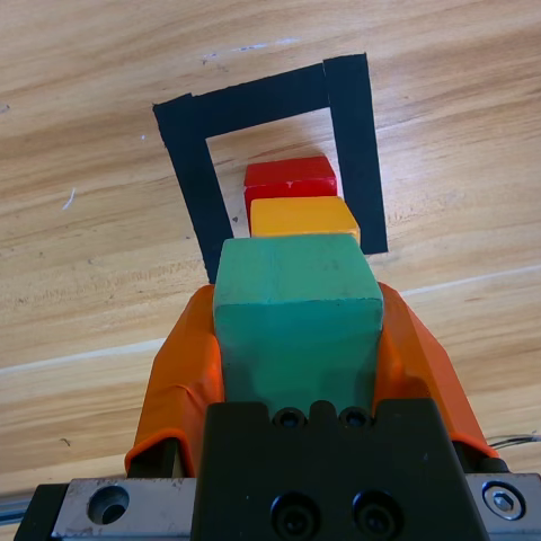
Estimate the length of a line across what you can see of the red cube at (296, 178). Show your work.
Actual size ≈ 4.1 cm
Edge pixels: (244, 193), (332, 168)
Size in the image = sqrt((332 - 244)^2 + (193 - 168)^2) = 91 px
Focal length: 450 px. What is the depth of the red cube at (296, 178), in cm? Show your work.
Depth = focal length * actual size / size in the image = 450 * 4.1 / 91 = 20.3 cm
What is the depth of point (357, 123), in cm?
21.5
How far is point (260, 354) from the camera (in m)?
0.117
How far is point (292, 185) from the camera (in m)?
0.188
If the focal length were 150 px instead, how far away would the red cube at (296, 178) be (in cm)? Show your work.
Depth = focal length * actual size / size in the image = 150 * 4.1 / 91 = 6.8 cm
